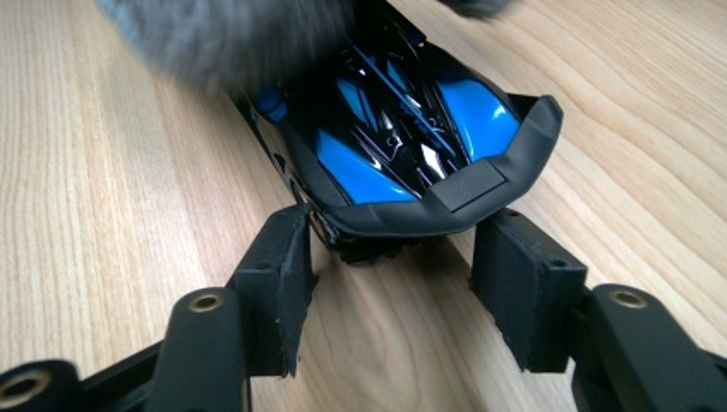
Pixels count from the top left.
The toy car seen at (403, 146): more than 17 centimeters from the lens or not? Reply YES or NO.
NO
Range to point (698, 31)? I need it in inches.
approximately 6.5 inches
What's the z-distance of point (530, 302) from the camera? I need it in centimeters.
approximately 6.8 centimeters
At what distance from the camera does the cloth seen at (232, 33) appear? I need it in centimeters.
approximately 7.9 centimeters
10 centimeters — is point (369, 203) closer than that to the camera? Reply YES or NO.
YES
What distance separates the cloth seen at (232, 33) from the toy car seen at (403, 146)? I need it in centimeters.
approximately 4.4 centimeters
